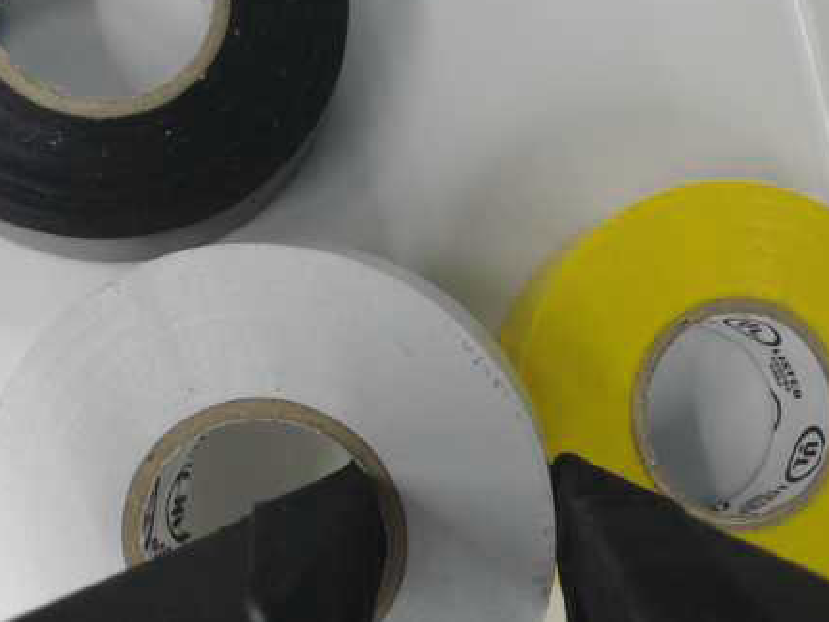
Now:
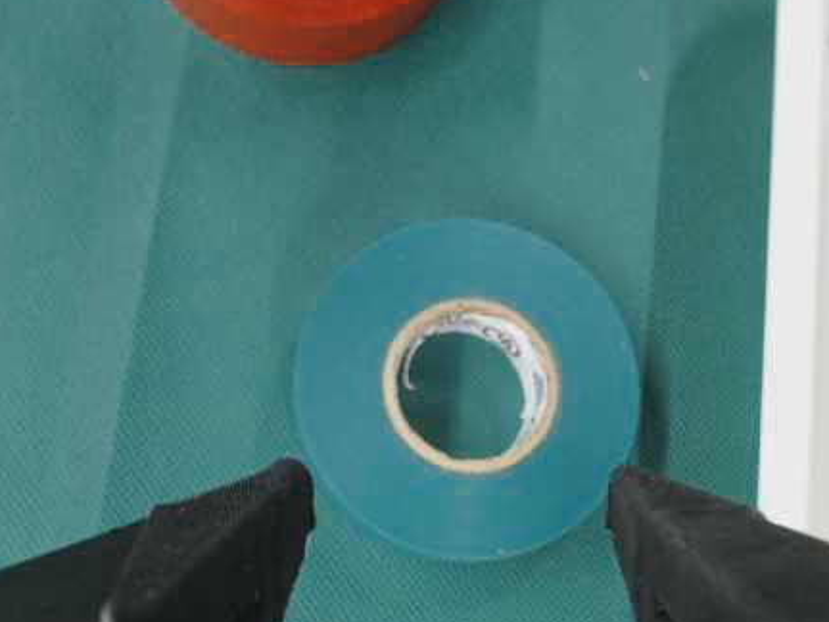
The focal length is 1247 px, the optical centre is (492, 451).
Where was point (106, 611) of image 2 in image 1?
on the gripper
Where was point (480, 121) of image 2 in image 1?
out of view
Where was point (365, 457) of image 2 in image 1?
out of view
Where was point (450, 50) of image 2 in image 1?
out of view
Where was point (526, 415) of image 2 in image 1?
out of view
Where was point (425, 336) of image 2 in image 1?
out of view
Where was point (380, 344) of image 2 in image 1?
out of view
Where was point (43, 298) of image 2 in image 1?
out of view
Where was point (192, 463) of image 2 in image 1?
out of view
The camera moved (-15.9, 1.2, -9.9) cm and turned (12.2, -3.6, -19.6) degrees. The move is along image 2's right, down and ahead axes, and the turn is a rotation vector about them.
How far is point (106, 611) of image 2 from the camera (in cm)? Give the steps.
In image 1: it moves with the camera, so can't triangulate
Depth ≈ 9.5 cm
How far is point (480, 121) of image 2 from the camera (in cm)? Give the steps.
In image 1: out of view, so can't triangulate
Depth ≈ 28.3 cm
